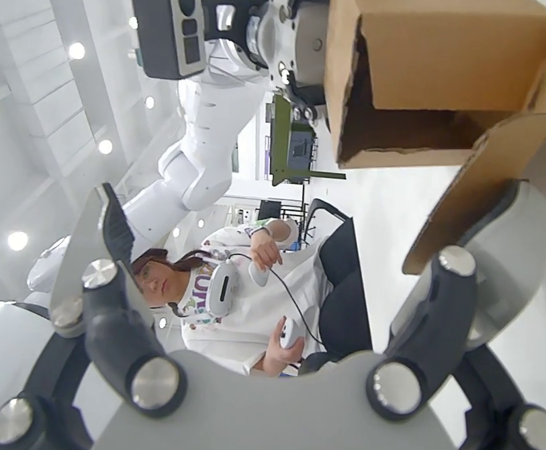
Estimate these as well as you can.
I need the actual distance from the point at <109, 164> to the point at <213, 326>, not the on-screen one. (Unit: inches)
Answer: It comes to 206.0 in.
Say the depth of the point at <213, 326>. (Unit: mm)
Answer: 1080 mm, roughly.
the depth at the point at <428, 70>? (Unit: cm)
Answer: Close to 11.3 cm.
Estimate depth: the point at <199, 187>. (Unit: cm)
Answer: The depth is 57.4 cm.
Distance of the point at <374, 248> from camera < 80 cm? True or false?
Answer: true
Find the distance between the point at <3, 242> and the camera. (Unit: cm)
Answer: It's about 418.9 cm away.
